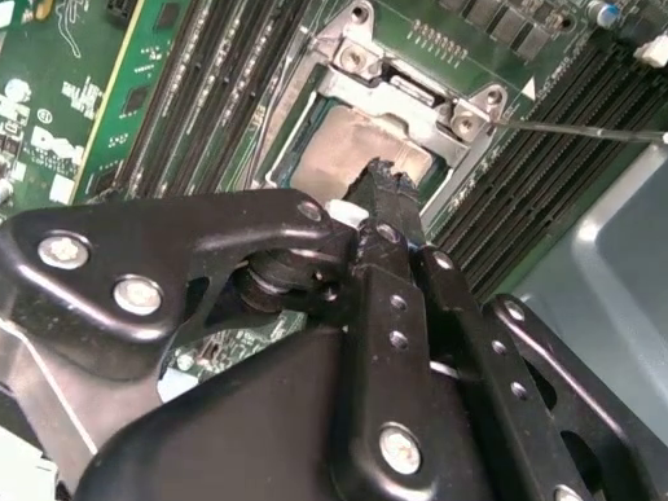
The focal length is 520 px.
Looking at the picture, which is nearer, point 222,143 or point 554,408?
point 554,408

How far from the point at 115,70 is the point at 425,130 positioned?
0.332 feet

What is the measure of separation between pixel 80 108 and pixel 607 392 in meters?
0.187

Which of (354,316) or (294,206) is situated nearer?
(354,316)

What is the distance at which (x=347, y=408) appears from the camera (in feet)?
0.222

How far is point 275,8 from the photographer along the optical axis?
0.164 meters

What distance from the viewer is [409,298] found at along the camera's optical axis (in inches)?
3.79

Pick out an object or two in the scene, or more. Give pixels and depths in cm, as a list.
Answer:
- thin locking lever (583, 130): 18.3 cm
- cpu cover (405, 89): 17.4 cm

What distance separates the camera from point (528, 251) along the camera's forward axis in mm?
216

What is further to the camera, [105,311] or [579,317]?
[579,317]

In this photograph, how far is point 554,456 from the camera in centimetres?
7.3

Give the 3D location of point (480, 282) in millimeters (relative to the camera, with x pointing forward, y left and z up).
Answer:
(226, -65, -14)

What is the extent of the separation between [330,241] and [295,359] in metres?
0.044

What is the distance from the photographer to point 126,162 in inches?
7.51

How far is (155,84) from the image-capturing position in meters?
0.174

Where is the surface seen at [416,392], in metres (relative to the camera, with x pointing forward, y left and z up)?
(0.073, -0.012, -0.020)

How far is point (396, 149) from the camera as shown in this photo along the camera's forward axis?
0.184m

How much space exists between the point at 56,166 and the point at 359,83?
0.122 meters
